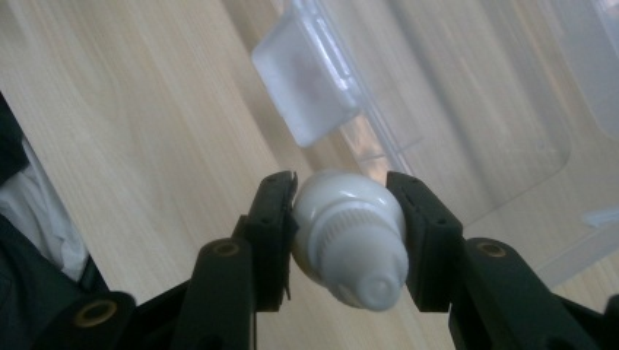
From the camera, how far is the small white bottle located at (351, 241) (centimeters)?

7.0 centimeters

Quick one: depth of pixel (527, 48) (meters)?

0.269 meters

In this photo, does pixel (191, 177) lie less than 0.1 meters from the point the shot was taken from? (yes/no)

no

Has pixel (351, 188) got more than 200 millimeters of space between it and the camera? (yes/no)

no

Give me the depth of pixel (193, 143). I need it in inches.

9.7 inches

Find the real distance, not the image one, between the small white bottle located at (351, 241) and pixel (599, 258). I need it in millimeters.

325 millimeters

